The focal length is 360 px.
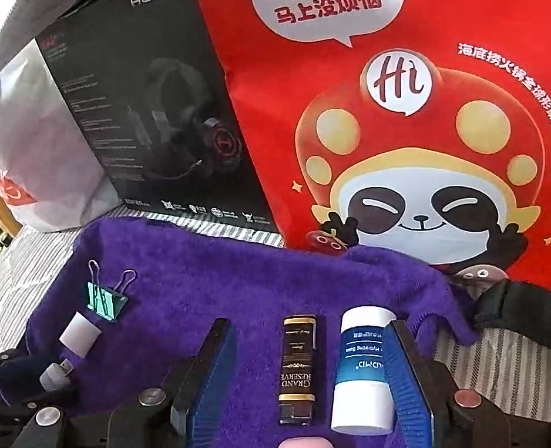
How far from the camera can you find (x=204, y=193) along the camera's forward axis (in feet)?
1.056

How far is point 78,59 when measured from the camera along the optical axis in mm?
253

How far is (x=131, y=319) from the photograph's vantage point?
29.3 cm

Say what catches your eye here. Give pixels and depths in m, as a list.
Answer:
- tube (298, 368): 0.218 m
- red panda bag (420, 60): 0.146 m

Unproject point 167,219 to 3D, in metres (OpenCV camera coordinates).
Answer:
(-0.116, -0.006, 0.376)

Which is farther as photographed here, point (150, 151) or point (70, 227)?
point (70, 227)

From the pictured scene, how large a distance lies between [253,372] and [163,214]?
21.3 centimetres

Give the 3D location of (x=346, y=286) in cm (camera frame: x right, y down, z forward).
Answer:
(4.8, 4.2, 23.7)

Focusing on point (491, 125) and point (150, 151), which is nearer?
point (491, 125)

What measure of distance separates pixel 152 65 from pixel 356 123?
0.152 metres

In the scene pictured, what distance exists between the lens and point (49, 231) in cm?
42.6

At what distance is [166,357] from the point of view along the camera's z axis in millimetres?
258

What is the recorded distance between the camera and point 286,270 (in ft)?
0.846

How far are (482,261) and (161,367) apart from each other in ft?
0.805

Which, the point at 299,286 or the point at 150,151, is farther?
the point at 150,151

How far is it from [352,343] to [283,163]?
11.9 cm

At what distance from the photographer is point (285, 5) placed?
15.4 centimetres

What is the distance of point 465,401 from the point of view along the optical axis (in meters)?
0.069
